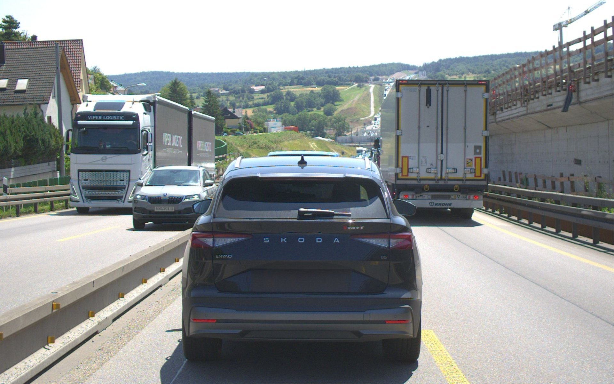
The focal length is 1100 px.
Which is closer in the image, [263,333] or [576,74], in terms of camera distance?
[263,333]

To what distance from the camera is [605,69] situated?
113 ft

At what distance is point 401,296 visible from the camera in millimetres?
7483

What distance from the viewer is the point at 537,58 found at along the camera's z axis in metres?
45.2

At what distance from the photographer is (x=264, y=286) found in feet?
24.3

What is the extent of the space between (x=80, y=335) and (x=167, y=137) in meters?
30.1

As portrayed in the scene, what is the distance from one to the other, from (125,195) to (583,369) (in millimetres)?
29468

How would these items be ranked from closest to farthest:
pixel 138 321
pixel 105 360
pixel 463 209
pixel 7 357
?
pixel 7 357, pixel 105 360, pixel 138 321, pixel 463 209

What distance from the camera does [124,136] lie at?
38.8 m

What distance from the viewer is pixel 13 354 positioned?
7.43m

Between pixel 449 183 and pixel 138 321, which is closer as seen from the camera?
pixel 138 321

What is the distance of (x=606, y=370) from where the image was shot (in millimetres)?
8349

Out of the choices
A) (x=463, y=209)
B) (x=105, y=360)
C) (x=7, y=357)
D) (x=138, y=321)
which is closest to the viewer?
(x=7, y=357)

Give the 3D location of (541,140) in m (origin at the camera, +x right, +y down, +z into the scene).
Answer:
(11.27, -2.24, 52.17)

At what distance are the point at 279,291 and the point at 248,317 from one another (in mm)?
271

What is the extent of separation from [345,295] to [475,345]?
2.47 meters

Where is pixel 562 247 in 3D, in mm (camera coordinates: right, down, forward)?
(5032, 1160, 21424)

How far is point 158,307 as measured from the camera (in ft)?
39.3

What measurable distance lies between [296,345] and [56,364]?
1.94 meters

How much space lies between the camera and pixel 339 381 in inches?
312

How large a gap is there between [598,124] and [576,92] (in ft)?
6.05

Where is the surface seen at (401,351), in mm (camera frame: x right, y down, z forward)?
(678, 1139, 7690)

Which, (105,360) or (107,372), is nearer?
(107,372)
